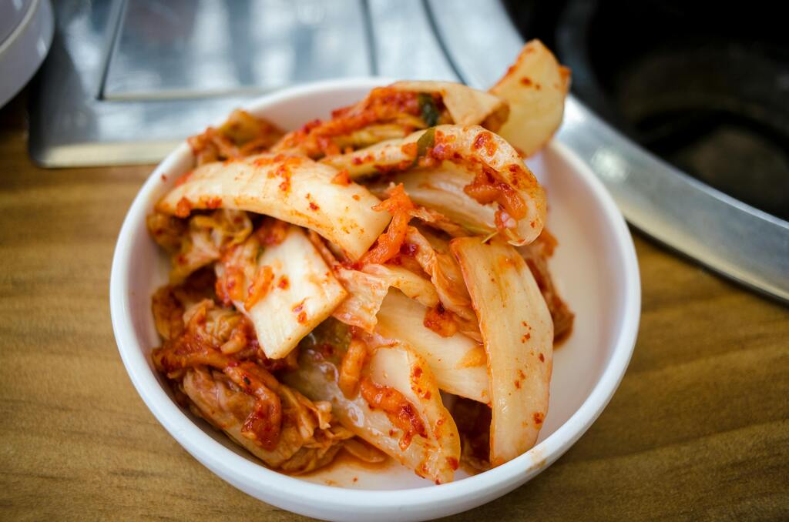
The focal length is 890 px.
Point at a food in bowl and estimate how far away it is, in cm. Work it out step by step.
Pixel: (368, 279)
Endpoints: (176, 395), (561, 115)
Size in the image = √((561 − 176)² + (395 − 115)²) = 476 px
Real size ≈ 11.1 cm
Distance = focal length × real size / size in the image = 890 × 11.1 / 476 = 20.8 cm
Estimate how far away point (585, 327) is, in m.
0.237
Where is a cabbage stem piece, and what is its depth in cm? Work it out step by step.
Pixel: (284, 197)
Endpoints: (183, 178), (390, 218)
Size in the image = √((390 − 183)² + (218 − 178)²) = 211 px
Real size ≈ 4.9 cm
Distance = focal length × real size / size in the image = 890 × 4.9 / 211 = 20.7 cm
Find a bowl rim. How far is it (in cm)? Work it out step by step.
Pixel: (342, 495)
Endpoints: (118, 346), (622, 373)
Size in the image = √((622 − 118)² + (373 − 346)²) = 505 px
Real size ≈ 10.9 cm
Distance = focal length × real size / size in the image = 890 × 10.9 / 505 = 19.2 cm
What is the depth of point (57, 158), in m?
0.279
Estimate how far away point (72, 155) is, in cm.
28.0
